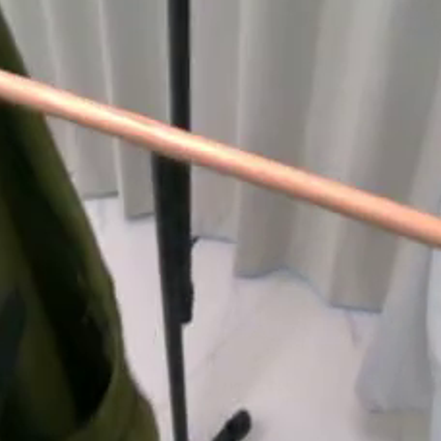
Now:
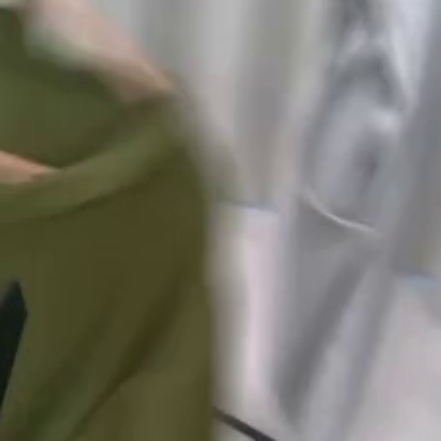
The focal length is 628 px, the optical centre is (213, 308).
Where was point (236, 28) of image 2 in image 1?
[355, 135]
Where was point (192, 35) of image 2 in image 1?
[306, 142]
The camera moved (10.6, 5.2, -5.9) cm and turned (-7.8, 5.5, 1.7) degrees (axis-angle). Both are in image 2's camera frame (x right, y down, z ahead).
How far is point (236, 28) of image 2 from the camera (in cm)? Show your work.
In image 1: (355, 135)
Lens distortion: small
Corrected for the turn = (355, 135) rotated by (7.8, -5.5, -1.7) degrees = (291, 39)
Disparity in x = 291 - 236 = 55 px
Pixels from centre = 291 - 213 = 78 px
Depth = (focal length * move right - pixels from centre * move ahead) / disparity = (628 * 10.6 - 78 * (-5.9)) / 55 = (6656.8 - (-460.2)) / 55 = 7117 / 55 = 129.4 cm
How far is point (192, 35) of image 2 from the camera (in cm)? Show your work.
In image 1: (306, 142)
Lens distortion: small
Corrected for the turn = (306, 142) rotated by (7.8, -5.5, -1.7) degrees = (241, 47)
Disparity in x = 241 - 192 = 49 px
Pixels from centre = 241 - 213 = 28 px
Depth = (focal length * move right - pixels from centre * move ahead) / disparity = (628 * 10.6 - 28 * (-5.9)) / 49 = (6656.8 - (-165.2)) / 49 = 6822 / 49 = 139.2 cm
